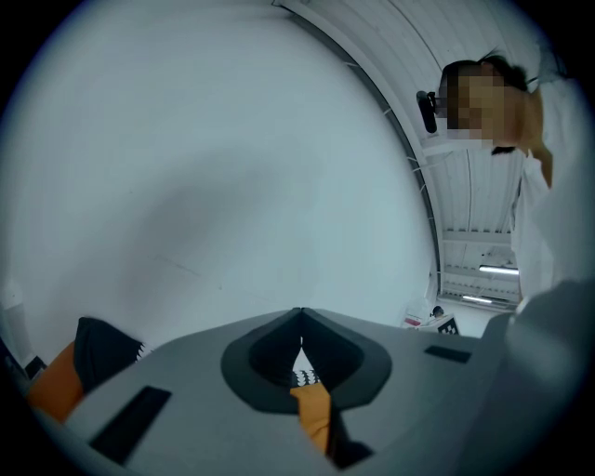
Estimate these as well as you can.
Q1. Depth to the white wall at (231, 186), please. No need to be exact. Tell me briefly.
A1. Roughly 38 centimetres from the viewpoint.

Q2. Is point (196, 230) nearer than 20 centimetres to the camera or not? Return a boolean.
A2. false

Q3. From the camera's point of view, which is nearer: point (195, 282) or point (303, 246)? Tell me briefly.
A3. point (195, 282)

